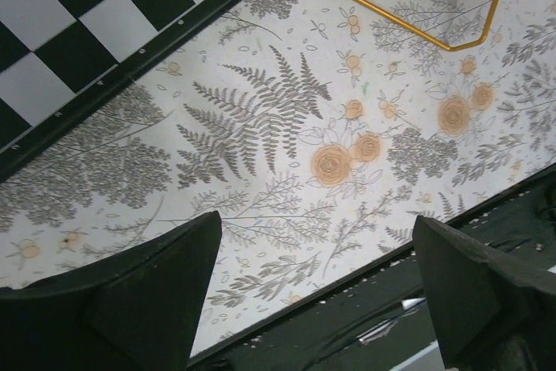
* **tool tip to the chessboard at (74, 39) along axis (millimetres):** 145
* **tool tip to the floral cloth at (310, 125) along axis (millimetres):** 163
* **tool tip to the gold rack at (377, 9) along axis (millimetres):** 249
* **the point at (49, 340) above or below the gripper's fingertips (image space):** below
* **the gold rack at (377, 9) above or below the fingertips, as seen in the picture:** above
